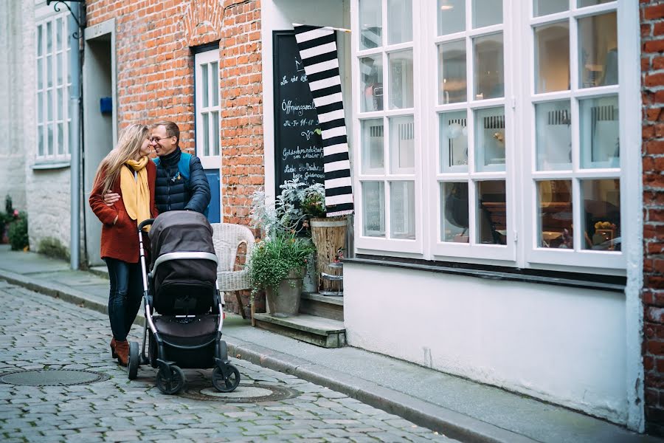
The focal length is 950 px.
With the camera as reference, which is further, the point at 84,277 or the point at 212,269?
the point at 84,277

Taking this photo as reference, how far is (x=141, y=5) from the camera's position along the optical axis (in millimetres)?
12055

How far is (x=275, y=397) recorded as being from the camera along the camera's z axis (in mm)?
6645

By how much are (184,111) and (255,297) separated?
2.69m

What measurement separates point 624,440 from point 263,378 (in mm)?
3024

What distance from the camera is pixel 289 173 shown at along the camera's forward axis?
9469 mm

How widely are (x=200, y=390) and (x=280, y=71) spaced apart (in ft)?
12.3

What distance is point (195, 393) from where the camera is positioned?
6.77 m

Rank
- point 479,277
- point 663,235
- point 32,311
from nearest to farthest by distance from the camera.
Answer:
1. point 663,235
2. point 479,277
3. point 32,311

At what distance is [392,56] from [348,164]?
4.03 feet

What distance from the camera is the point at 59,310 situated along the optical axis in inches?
432

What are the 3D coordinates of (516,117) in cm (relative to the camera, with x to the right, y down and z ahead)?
(122, -69, 629)

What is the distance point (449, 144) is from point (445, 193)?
366 millimetres

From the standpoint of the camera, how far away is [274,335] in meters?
8.77

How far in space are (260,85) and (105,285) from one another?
14.3 ft

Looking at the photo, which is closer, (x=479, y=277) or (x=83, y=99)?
(x=479, y=277)

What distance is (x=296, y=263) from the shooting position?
8820mm

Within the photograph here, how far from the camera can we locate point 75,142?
551 inches

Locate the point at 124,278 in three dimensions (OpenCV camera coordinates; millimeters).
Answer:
(-1653, 455, 7547)

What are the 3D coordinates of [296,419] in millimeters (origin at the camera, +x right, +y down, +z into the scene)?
(-228, 1256, 6035)

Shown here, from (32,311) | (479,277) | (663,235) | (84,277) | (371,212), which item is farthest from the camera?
(84,277)

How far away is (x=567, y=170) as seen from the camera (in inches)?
233

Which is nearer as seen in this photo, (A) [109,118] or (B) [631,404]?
(B) [631,404]
